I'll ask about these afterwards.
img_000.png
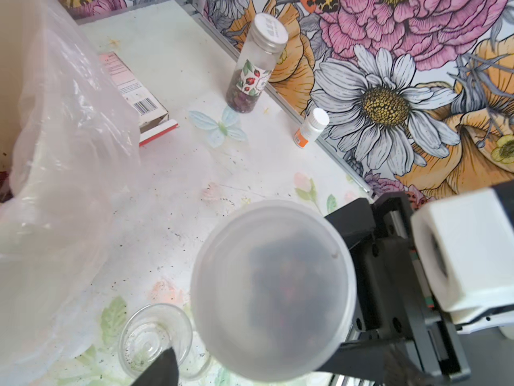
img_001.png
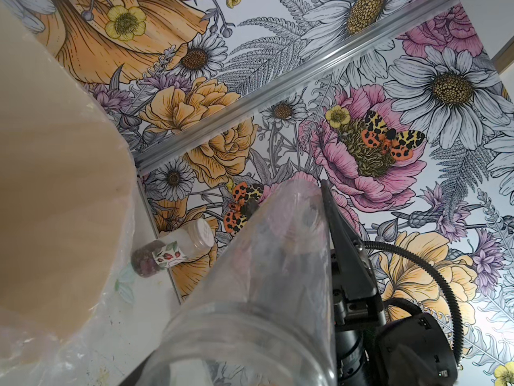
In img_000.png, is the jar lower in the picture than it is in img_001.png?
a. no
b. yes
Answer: a
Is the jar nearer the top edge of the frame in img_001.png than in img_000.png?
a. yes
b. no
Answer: b
